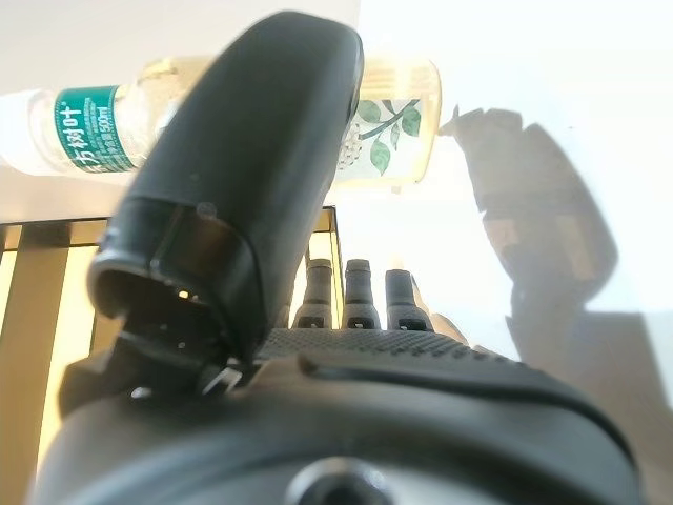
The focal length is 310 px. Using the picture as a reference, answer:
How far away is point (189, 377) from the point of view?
5.3cm

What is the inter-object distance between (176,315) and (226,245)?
0.01 meters

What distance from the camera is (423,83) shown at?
0.15 metres

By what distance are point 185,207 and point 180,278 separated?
12 millimetres

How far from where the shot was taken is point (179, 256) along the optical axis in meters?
0.05

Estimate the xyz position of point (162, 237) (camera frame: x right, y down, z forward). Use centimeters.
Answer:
(-2.4, -0.2, 5.0)

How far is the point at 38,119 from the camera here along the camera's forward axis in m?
0.15

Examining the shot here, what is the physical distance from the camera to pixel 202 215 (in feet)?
0.17

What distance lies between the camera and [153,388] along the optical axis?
0.171ft

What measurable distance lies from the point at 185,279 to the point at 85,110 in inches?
5.68

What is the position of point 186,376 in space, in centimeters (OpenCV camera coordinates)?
(-2.1, 2.1, 5.3)

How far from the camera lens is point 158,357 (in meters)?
0.05

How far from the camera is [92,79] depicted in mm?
331
